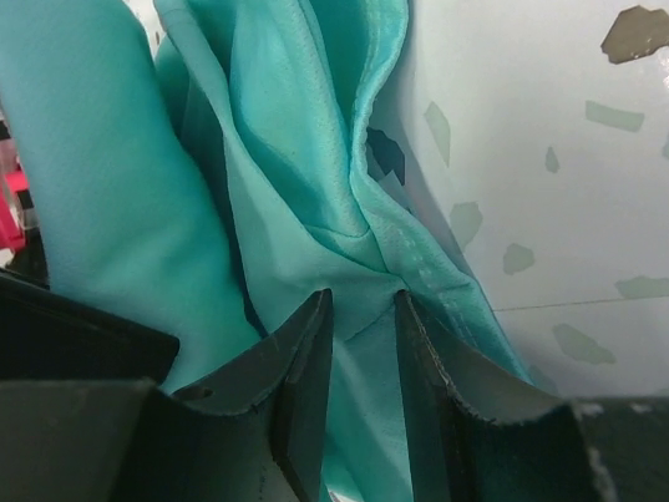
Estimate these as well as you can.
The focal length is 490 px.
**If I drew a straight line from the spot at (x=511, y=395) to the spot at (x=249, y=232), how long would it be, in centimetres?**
11.0 centimetres

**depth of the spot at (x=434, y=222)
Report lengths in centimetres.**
13.0 centimetres

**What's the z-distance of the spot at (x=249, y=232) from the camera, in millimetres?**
163 millimetres

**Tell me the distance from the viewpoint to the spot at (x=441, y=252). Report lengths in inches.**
5.0 inches

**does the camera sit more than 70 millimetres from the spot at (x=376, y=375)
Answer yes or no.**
Yes

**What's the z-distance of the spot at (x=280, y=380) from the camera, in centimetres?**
8.2 centimetres

